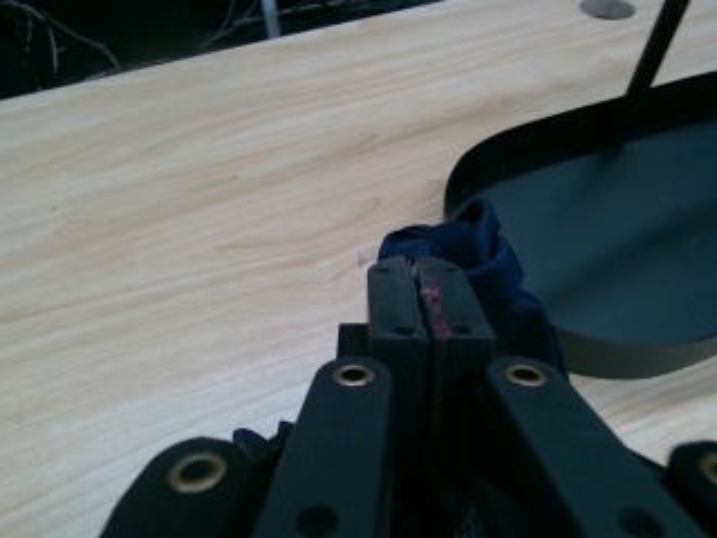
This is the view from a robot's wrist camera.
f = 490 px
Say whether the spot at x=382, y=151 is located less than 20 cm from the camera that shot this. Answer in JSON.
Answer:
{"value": false}
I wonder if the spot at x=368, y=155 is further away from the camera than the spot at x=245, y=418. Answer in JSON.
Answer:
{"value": true}
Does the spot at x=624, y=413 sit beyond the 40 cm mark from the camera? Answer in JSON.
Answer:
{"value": false}
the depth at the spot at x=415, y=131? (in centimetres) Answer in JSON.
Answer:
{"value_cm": 33.6}
